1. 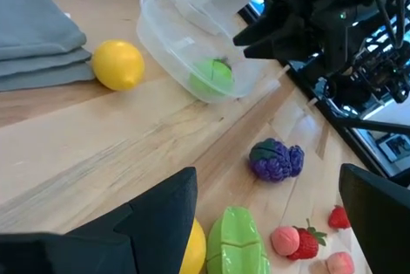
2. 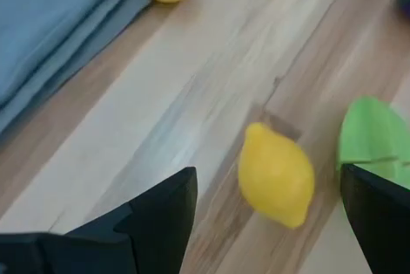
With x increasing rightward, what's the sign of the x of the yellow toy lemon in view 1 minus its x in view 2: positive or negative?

Negative

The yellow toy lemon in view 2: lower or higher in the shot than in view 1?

Lower

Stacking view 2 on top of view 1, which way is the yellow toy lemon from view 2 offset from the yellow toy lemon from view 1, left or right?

Right

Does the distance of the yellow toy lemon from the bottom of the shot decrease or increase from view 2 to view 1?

Increase

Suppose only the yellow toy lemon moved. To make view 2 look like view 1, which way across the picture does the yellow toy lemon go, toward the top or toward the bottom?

Toward the top

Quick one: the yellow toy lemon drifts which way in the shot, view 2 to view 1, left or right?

Left

